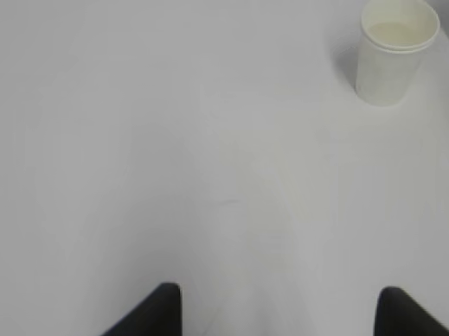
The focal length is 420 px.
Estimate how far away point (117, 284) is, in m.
0.348
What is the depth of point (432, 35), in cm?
36.6
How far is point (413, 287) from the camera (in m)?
0.341
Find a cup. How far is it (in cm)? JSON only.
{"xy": [395, 53], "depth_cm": 36.6}
